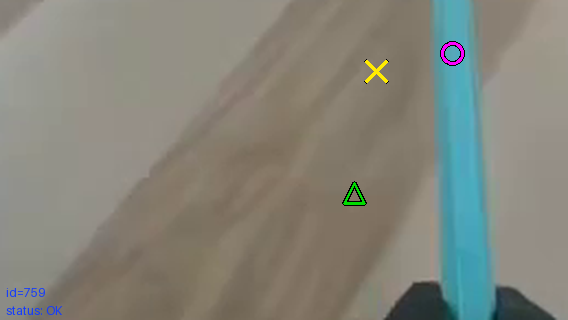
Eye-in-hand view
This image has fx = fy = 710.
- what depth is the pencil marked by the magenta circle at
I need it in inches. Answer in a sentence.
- The pencil marked by the magenta circle is at a depth of 4.9 in.
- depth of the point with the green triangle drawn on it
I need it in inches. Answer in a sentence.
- The camera sees the point with the green triangle drawn on it at a depth of 5.5 in.
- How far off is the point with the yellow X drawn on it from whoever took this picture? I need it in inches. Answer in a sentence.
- The point with the yellow X drawn on it lies at roughly 6.0 in from the camera.
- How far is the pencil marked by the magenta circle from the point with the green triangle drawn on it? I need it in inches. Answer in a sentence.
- The distance from the pencil marked by the magenta circle to the point with the green triangle drawn on it is 1.3 in.
